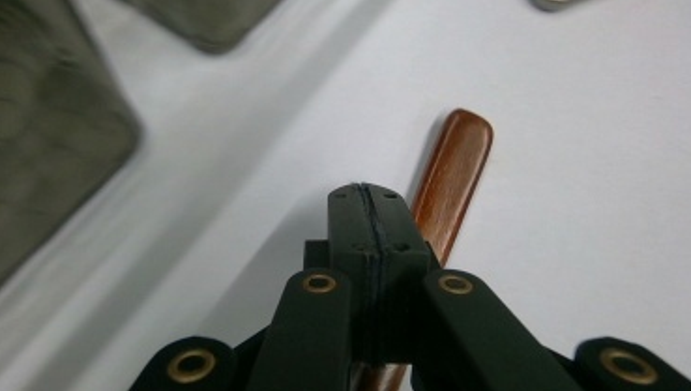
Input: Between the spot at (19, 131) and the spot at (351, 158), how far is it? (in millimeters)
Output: 82
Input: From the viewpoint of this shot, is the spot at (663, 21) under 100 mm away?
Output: No
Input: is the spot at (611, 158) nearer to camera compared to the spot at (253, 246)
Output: No
